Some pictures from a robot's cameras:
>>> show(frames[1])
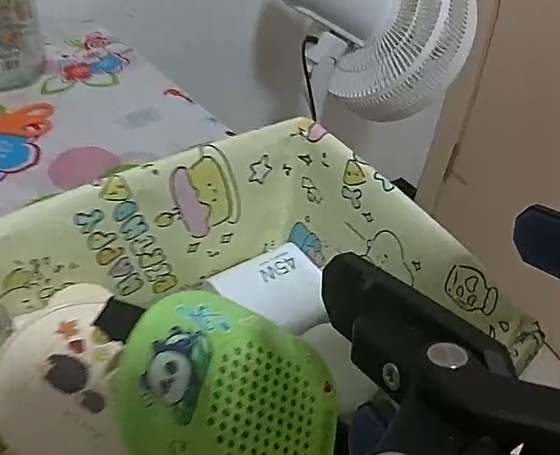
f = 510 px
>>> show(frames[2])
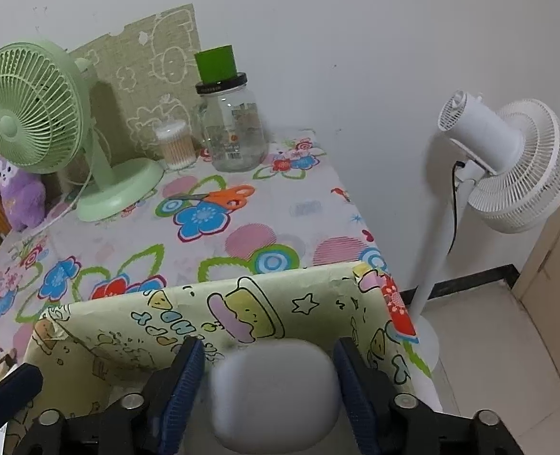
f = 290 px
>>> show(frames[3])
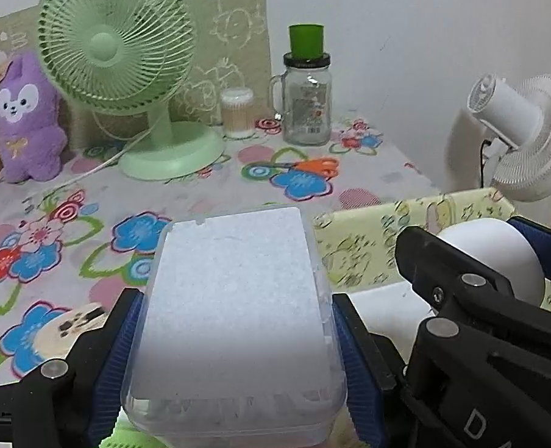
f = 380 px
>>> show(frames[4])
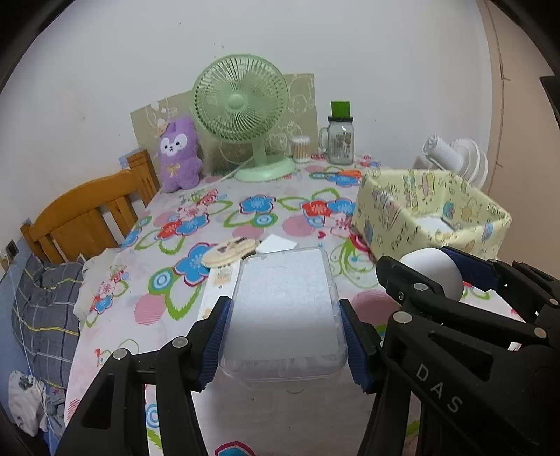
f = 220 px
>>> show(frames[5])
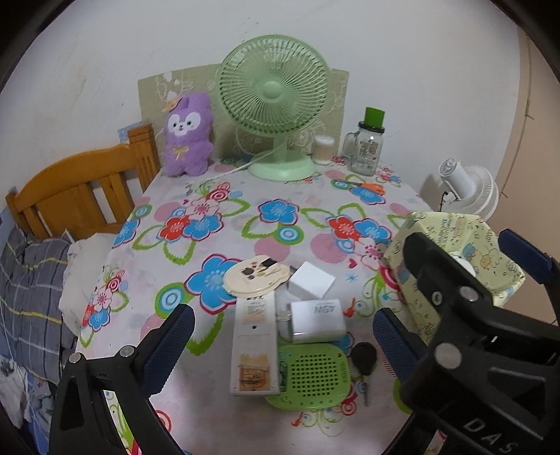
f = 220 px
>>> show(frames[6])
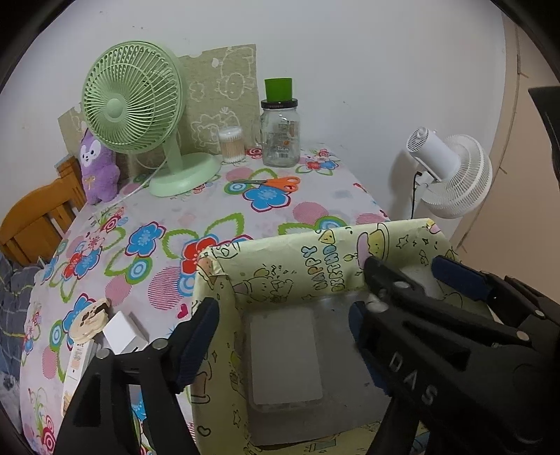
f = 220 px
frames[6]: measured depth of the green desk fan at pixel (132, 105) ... 0.209 m.
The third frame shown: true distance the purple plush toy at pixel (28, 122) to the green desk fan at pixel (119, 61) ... 0.243 m.
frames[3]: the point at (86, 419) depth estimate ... 0.064 m.
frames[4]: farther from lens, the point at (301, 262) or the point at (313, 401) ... The point at (313, 401).
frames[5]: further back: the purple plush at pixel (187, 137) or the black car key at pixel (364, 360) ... The purple plush.
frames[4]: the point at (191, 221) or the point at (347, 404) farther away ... The point at (191, 221).
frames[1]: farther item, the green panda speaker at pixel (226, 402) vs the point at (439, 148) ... The point at (439, 148).
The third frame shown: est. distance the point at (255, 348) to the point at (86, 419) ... 0.045 m.
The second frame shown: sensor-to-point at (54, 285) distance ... 0.298 m.
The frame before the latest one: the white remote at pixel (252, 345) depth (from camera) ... 0.188 m.
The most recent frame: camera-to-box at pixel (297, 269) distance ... 0.162 m.
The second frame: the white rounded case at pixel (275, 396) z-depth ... 0.088 m.
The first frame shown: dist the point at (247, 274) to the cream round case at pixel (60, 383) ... 0.112 m.
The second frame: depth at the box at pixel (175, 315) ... 0.139 m.
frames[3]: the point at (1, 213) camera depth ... 0.461 m.
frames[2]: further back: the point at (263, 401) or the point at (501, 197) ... The point at (501, 197).
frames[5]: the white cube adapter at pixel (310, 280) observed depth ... 0.251 m.
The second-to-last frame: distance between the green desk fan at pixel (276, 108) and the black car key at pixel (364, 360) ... 0.404 m.
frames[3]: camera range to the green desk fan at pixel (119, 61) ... 0.371 m.
